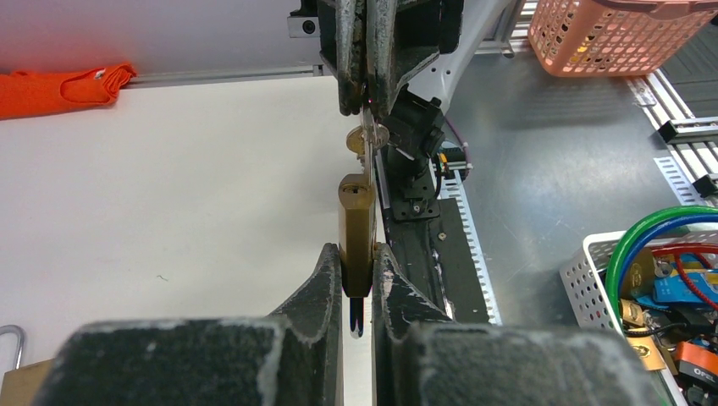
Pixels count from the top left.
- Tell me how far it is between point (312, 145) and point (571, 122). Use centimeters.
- 45.7 cm
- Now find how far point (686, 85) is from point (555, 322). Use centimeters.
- 58.3 cm
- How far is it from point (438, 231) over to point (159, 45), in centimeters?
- 62.2 cm
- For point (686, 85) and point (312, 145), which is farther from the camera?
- Point (686, 85)
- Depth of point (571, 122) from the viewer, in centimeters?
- 64.4 cm
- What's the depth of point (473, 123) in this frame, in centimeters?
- 63.7 cm
